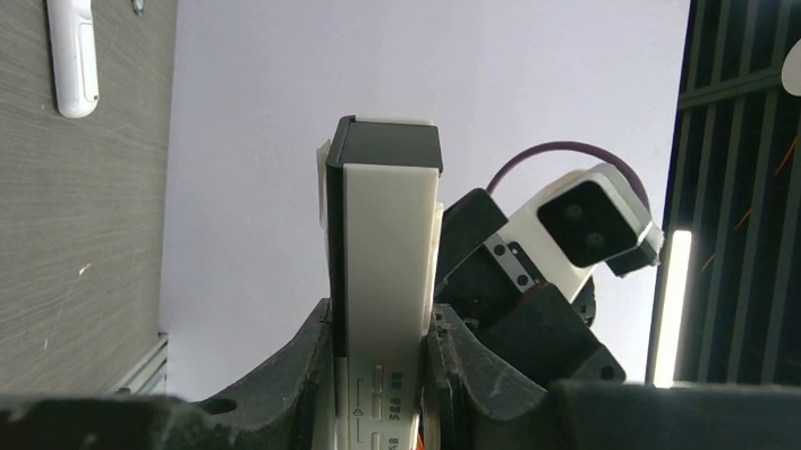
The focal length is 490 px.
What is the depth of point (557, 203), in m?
0.257
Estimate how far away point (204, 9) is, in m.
0.766
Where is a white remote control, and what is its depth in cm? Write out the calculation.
Position in the image: (70, 33)
Opposite edges: (52, 46), (94, 43)
Size in pixels = sqrt((94 - 52)^2 + (46 - 43)^2) = 42 px
Physical size: about 3.2 cm
Distance = focal length * physical size / size in pixels = 490 * 3.2 / 42 = 37.3 cm
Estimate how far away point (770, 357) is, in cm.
195.9
